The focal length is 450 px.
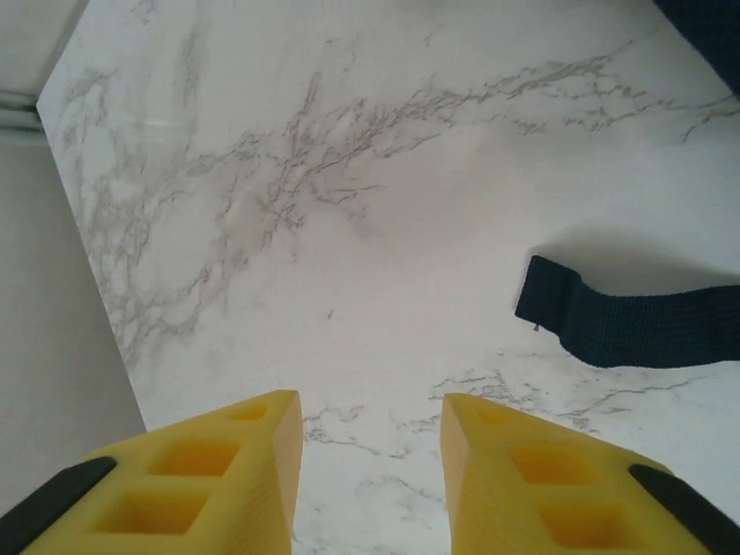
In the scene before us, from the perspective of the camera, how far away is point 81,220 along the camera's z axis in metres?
0.39

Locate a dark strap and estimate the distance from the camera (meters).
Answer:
[629,326], 0.144 meters

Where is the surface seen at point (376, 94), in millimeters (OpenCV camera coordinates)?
(5, -83, 206)

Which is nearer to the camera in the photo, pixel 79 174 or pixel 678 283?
pixel 678 283

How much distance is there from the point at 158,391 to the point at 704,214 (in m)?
0.35

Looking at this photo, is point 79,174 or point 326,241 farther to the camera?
point 79,174

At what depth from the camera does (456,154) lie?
18.8 cm

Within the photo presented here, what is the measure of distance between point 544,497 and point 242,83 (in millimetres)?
258

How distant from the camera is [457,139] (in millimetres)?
187

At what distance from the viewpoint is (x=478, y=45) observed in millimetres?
177

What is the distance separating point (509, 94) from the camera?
17.3 cm

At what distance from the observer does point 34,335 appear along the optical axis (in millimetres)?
408

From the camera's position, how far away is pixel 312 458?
0.865 ft

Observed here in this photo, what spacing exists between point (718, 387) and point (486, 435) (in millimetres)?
123

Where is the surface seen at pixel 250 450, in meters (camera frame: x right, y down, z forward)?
(-0.017, 0.026, 0.067)

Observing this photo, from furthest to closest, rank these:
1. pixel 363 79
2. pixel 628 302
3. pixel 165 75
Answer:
pixel 165 75
pixel 363 79
pixel 628 302

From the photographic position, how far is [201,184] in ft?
0.94

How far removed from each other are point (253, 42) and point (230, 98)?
35 millimetres
